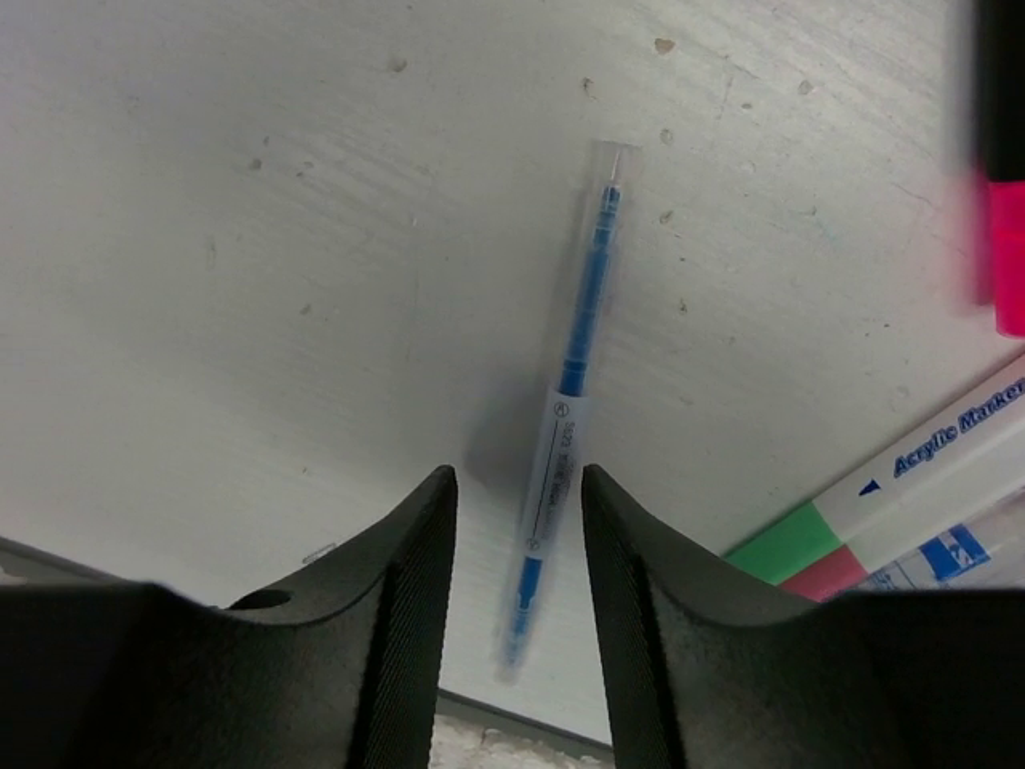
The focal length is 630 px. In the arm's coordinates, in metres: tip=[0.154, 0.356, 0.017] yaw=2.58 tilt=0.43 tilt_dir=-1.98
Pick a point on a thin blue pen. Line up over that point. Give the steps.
Thin blue pen: at (574, 369)
Going straight down, the gripper lands at: (522, 450)
Offset right in the image ≈ 0.012 m
Offset up in the image ≈ 0.023 m
Image right, in the arm's axes = (cos(yaw), sin(yaw)) = (cos(2.58), sin(2.58)) = (-0.846, 0.533)
Image up, in the arm's axes = (-sin(yaw), cos(yaw)) = (-0.533, -0.846)
Move = offset right · image right + offset up · image up = 0.012 · (-0.846, 0.533) + 0.023 · (-0.533, -0.846) = (-0.022, -0.013) m
Target = tip + move = (0.154, 0.356) + (-0.022, -0.013) = (0.132, 0.343) m
Length of the move = √((-0.022)² + (-0.013)²) = 0.026 m
Lined up already (within 0.02 m)? 0.026 ≥ 0.02, so no
